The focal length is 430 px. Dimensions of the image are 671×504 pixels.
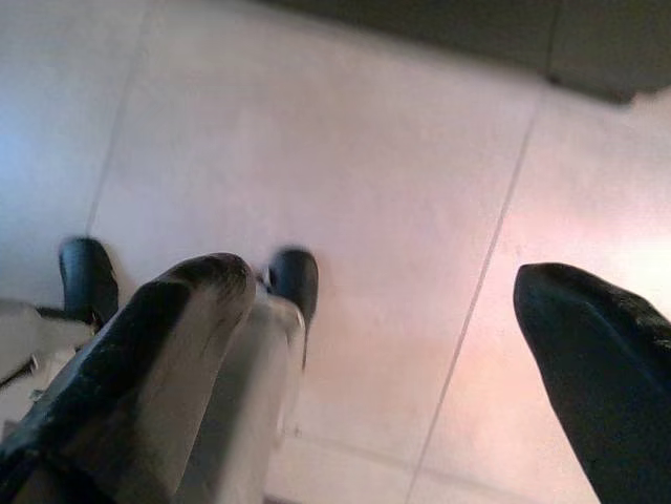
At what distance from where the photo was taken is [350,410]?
651 millimetres

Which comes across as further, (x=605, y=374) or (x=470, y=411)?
(x=470, y=411)

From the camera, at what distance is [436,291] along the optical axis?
64.5 cm

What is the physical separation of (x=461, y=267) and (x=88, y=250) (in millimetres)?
549

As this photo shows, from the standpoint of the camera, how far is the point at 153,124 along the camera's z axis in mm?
623

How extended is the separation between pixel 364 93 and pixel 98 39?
0.394 metres

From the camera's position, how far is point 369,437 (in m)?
0.655

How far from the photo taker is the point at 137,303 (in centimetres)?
6.9

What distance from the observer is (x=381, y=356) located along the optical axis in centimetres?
64.8

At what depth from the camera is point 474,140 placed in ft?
2.112

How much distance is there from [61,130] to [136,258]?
21.4 centimetres

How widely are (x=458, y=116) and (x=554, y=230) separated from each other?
0.729 feet

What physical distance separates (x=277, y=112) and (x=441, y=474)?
1.997ft

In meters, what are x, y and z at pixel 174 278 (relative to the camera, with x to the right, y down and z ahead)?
(-0.029, 0.006, 0.078)

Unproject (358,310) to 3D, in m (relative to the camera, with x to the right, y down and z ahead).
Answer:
(0.034, 0.096, 0.642)

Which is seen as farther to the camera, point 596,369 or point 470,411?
point 470,411

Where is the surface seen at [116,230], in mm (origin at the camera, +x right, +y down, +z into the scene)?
(-325, -24, 633)

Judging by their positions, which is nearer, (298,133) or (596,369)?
(596,369)

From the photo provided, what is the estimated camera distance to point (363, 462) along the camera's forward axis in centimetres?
65.8

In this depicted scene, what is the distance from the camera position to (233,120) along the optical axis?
0.626 m

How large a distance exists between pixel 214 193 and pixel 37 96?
289 millimetres
